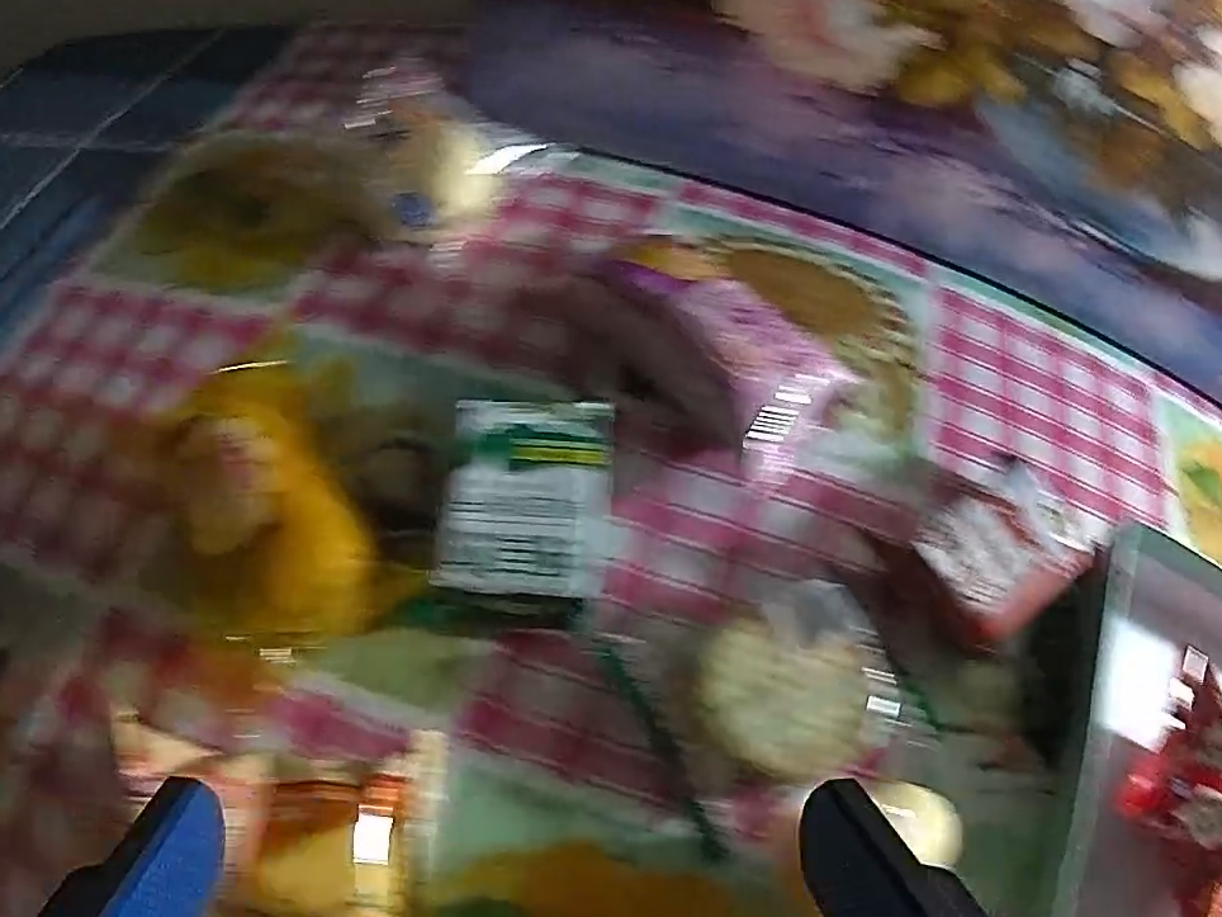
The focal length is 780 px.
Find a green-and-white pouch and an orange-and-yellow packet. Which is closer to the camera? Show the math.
Green-and-white pouch: at (526, 504), depth ≈ 21.5 cm
Orange-and-yellow packet: at (334, 871), depth ≈ 16.6 cm
Depths: 16.6 < 21.5
Closer: orange-and-yellow packet
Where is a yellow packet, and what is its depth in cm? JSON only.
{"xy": [276, 491], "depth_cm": 19.5}
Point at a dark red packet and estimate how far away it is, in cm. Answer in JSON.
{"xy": [999, 548], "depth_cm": 20.4}
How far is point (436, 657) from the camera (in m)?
0.22
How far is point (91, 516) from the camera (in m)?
0.25
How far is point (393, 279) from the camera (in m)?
0.29
